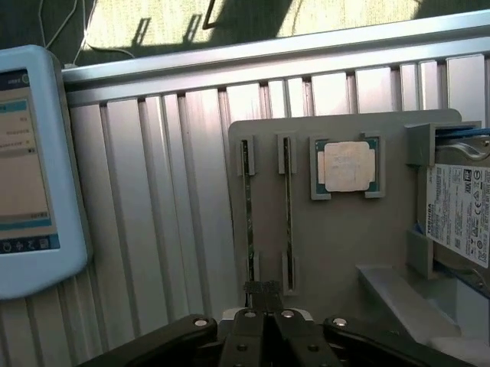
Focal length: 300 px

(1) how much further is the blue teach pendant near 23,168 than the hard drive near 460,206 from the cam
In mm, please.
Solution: 68 mm
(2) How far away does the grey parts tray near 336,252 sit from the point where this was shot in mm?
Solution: 284 mm
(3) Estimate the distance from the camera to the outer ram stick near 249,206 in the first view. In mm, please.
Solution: 280 mm
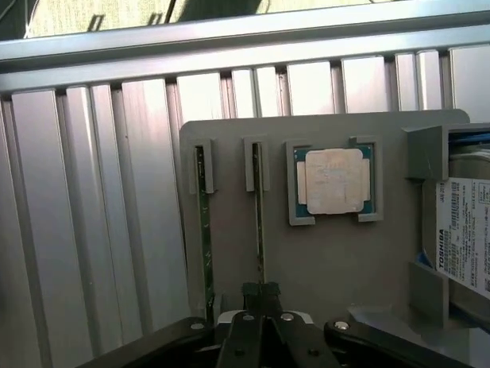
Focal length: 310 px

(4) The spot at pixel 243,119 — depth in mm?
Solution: 221 mm
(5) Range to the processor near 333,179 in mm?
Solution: 209 mm
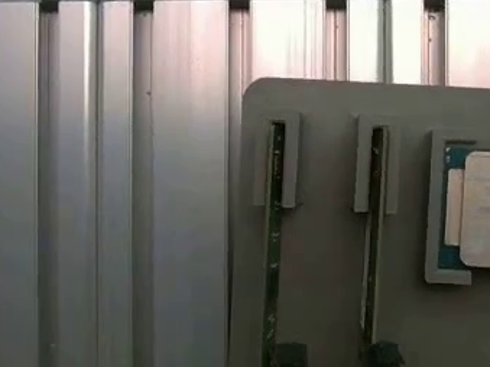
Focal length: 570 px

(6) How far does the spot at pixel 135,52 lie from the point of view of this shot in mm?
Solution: 242 mm
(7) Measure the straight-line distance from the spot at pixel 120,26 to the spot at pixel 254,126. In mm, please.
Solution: 71 mm
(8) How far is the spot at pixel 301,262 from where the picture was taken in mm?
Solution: 224 mm
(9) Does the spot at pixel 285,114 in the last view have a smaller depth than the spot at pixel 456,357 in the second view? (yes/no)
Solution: yes
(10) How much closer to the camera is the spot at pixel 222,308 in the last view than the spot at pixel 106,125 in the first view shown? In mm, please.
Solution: 68 mm
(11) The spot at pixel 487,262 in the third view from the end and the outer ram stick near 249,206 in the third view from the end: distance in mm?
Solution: 176 mm
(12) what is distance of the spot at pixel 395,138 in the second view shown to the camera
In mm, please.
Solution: 223 mm
